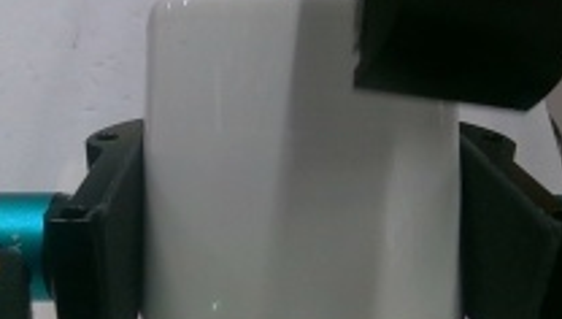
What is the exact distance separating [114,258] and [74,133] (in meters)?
0.23

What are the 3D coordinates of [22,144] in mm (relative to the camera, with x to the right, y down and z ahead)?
(-129, -7, 284)

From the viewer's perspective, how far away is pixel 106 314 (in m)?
0.08

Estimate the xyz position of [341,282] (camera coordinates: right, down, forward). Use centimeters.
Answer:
(0.9, 1.9, 9.3)

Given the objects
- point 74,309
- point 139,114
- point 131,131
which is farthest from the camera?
point 139,114

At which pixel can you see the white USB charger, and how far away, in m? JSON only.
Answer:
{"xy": [295, 171], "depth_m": 0.093}

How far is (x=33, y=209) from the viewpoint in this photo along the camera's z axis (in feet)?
0.27

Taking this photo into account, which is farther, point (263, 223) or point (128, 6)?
point (128, 6)

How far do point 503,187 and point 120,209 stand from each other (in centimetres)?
5.4

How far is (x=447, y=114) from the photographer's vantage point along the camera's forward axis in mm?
94

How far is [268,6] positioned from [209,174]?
0.091 feet

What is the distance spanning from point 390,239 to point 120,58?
0.812ft

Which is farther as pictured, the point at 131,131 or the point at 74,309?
the point at 131,131

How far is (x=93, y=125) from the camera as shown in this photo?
28.7cm

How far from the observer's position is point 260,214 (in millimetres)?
93

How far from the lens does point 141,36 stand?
315 millimetres

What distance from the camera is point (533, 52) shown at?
7.9 cm

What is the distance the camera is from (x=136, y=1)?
328 mm
